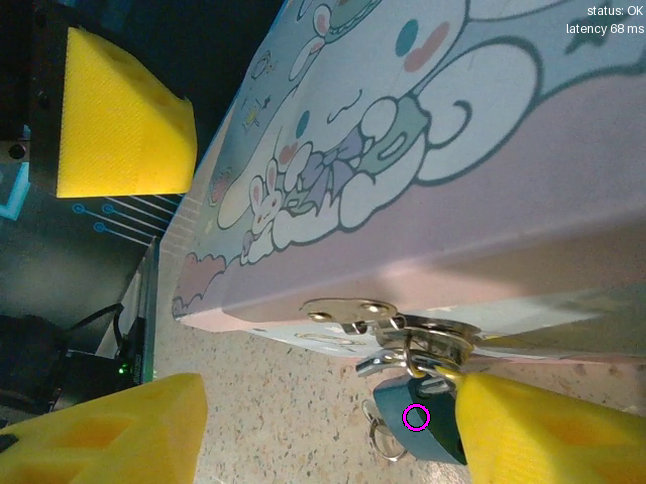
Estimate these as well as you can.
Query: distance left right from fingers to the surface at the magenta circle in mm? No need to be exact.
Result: 19 mm right, roughly.
